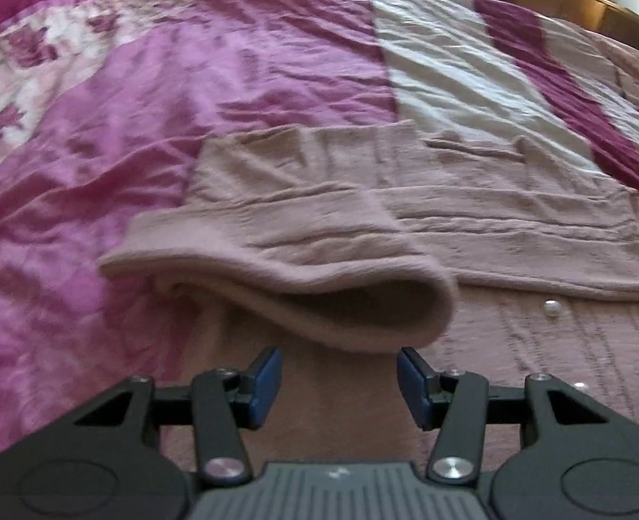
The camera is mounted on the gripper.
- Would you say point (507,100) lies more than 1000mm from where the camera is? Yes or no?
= no
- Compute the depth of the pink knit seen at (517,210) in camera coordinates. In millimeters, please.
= 311
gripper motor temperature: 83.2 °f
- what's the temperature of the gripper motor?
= 83.2 °f
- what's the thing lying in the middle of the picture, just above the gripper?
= a folded knit garment
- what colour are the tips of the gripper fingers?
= the tips are dark blue.
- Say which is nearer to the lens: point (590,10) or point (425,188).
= point (425,188)
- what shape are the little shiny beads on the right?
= they're small and round.
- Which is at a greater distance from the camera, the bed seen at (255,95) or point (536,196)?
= bed seen at (255,95)
